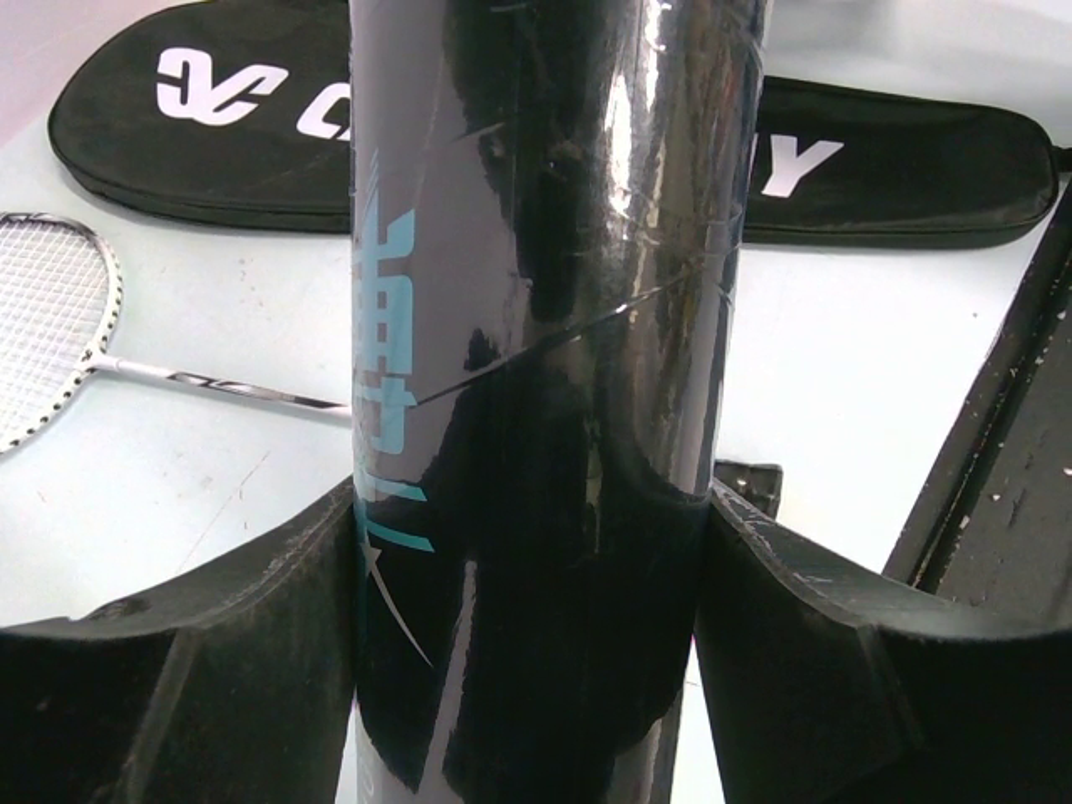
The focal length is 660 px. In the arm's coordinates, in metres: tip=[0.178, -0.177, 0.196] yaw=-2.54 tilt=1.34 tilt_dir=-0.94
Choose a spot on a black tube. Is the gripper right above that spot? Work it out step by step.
Black tube: pixel (553, 154)
Going straight down, the gripper lands at: (533, 484)
Gap right in the image ≈ 0.014 m
Gap up in the image ≈ 0.019 m
Image right, in the arm's axes = (cos(yaw), sin(yaw)) = (cos(-2.54), sin(-2.54)) = (-0.824, -0.566)
Image up, in the arm's axes = (-sin(yaw), cos(yaw)) = (0.566, -0.824)
Move = gap right * image right + gap up * image up = 0.014 * (-0.824, -0.566) + 0.019 * (0.566, -0.824) = (-0.001, -0.024) m
Target = tip + move = (0.178, -0.177) + (-0.001, -0.024) = (0.177, -0.201) m
Distance to move = sqrt((-0.001)^2 + (-0.024)^2) = 0.024 m
Lined up (within 0.02 m)? 0.024 >= 0.02, so no
